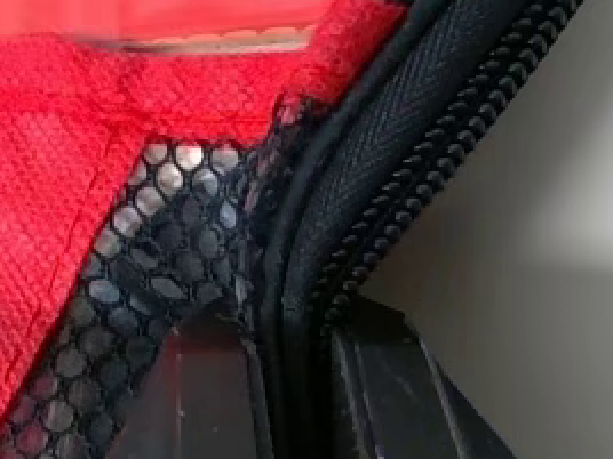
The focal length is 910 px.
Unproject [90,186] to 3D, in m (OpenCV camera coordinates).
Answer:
(-0.026, -0.005, 0.106)

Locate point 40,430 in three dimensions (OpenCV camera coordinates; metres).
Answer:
(-0.030, 0.023, 0.099)

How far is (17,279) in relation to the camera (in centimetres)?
10.6

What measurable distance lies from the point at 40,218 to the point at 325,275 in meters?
0.041

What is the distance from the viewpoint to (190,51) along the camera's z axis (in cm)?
11.5

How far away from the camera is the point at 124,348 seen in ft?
0.324

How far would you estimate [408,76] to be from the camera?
0.084 meters

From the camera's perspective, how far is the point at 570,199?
10.0 centimetres

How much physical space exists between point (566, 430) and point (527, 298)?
0.047 feet

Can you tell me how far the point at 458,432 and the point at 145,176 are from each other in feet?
0.162

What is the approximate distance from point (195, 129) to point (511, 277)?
0.127ft

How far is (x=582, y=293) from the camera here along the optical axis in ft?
0.326

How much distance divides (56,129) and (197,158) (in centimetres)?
2.2

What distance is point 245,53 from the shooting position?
10.6cm

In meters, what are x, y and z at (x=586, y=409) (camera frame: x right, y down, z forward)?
(0.029, 0.019, 0.098)

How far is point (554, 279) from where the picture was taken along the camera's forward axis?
100 mm

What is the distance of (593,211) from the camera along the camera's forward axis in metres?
0.100

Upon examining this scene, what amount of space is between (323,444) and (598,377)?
0.035 meters
